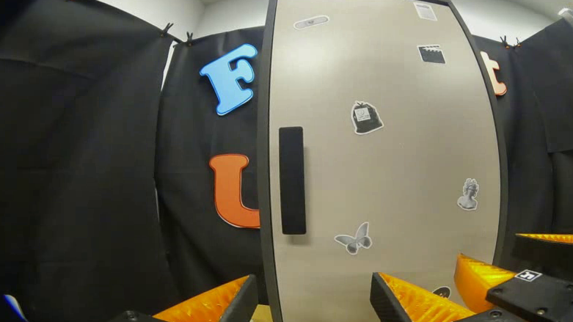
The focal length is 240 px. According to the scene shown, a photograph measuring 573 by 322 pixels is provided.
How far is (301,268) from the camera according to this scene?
0.26 m

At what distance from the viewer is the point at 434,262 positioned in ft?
0.74

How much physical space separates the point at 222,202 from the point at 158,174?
30.0 centimetres

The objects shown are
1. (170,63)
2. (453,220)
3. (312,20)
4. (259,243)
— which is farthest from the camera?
(170,63)

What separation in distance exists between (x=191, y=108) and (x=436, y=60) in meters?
0.85

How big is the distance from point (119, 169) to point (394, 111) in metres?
0.83

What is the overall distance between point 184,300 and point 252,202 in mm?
587

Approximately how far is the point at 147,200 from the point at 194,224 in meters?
0.20

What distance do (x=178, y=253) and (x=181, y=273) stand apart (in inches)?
3.92

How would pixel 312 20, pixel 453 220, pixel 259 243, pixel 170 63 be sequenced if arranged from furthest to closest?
pixel 170 63 → pixel 259 243 → pixel 312 20 → pixel 453 220

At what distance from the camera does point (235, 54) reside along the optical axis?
0.90 metres

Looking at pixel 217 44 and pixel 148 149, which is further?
pixel 217 44

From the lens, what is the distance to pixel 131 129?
0.72 m

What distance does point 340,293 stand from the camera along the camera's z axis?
0.25m

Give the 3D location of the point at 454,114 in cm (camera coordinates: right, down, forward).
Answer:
(21.6, -7.6, 24.5)

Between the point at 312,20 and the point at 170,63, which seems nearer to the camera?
the point at 312,20

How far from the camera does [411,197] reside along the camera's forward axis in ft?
0.80

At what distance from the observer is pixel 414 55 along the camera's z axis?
0.27 m

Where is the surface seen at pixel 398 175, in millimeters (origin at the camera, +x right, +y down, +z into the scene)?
(130, 18, 251)

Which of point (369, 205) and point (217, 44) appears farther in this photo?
point (217, 44)

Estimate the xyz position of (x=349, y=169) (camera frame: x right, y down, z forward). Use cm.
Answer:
(7.3, 1.0, 26.3)

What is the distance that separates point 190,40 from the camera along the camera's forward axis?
953 millimetres

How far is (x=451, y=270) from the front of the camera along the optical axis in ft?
0.72
